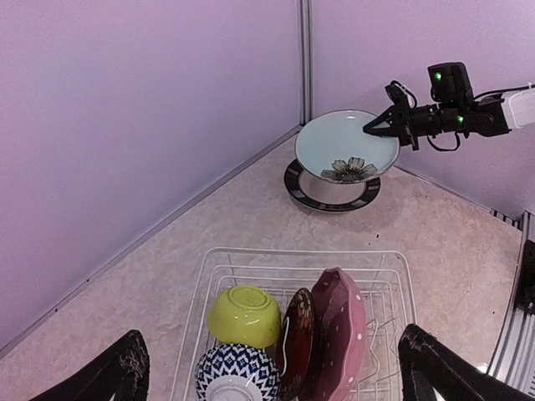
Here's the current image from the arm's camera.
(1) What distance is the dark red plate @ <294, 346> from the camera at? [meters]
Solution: The dark red plate @ <294, 346> sits about 0.345 meters away.
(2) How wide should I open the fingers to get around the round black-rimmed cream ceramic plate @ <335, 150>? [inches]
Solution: My estimate is 7.8 inches.
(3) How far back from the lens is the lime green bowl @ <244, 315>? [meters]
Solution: Looks like 0.367 meters.
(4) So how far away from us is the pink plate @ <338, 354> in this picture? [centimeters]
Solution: Estimated at 26.7 centimeters.
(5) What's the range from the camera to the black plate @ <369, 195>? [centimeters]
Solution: That's 62.1 centimeters.
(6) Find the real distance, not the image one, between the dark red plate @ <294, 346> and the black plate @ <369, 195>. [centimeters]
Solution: ~38.6 centimeters
